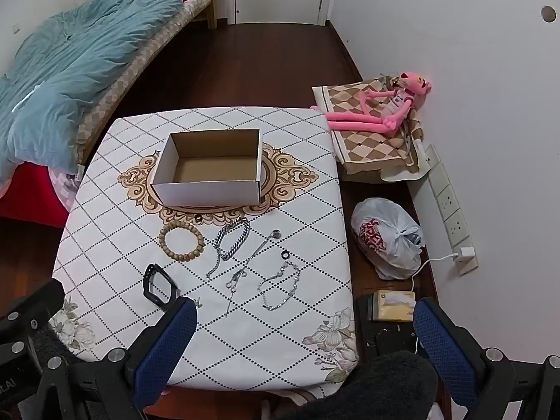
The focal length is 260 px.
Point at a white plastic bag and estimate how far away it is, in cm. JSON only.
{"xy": [390, 237], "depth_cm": 75.4}
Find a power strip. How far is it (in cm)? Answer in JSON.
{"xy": [449, 208], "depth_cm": 72.4}
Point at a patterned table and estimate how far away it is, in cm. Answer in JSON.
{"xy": [298, 317], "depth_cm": 36.6}
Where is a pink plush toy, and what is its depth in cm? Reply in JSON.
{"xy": [399, 105], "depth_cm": 81.8}
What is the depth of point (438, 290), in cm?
77.9
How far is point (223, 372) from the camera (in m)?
0.313
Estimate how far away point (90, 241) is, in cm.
36.9
